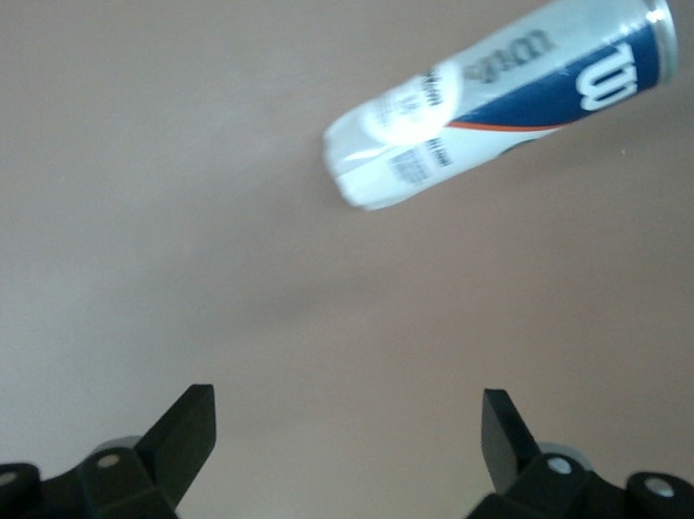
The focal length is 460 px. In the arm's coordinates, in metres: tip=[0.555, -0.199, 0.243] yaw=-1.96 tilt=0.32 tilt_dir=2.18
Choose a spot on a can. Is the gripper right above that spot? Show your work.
Can: at (492, 92)
Going straight down, the gripper lands at: (415, 218)
Error right in the image ≈ 0.052 m
Error up in the image ≈ 0.105 m
Image right, in the arm's axes = (cos(yaw), sin(yaw)) = (cos(-1.96), sin(-1.96)) = (-0.379, -0.925)
Image up, in the arm's axes = (-sin(yaw), cos(yaw)) = (0.925, -0.379)
Move = error right * image right + error up * image up = 0.052 * (-0.379, -0.925) + 0.105 * (0.925, -0.379) = (0.077, -0.088) m
Goal = tip + move = (0.555, -0.199) + (0.077, -0.088) = (0.632, -0.287) m
Length of the move = sqrt(0.077^2 + (-0.088)^2) = 0.117 m
Lined up (within 0.02 m)? 0.117 >= 0.02, so no
